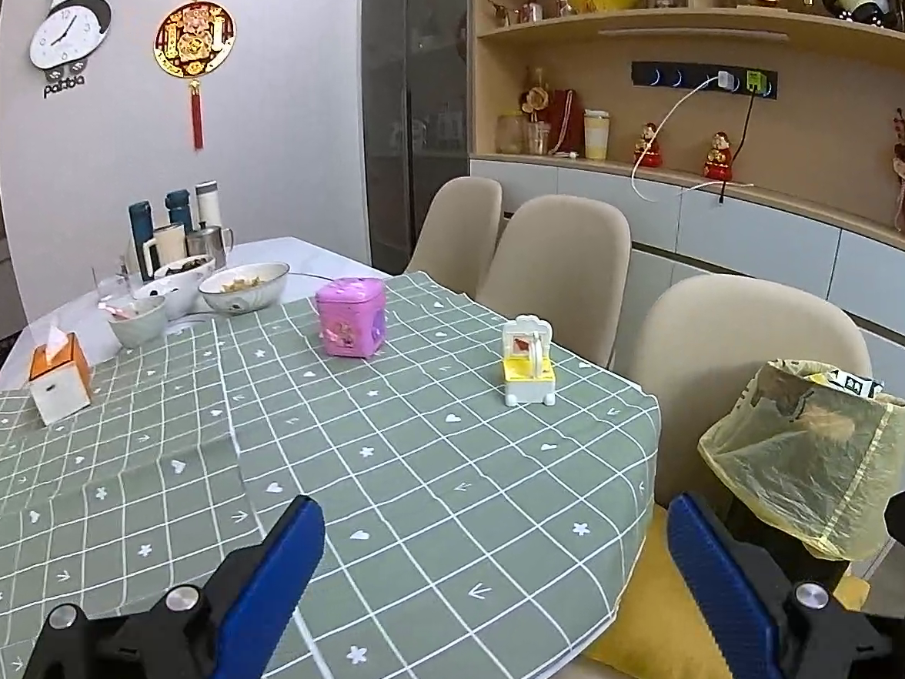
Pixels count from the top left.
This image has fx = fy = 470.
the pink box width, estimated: 8.9cm
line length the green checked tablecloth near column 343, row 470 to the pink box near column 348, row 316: 23.0cm
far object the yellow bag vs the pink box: the pink box
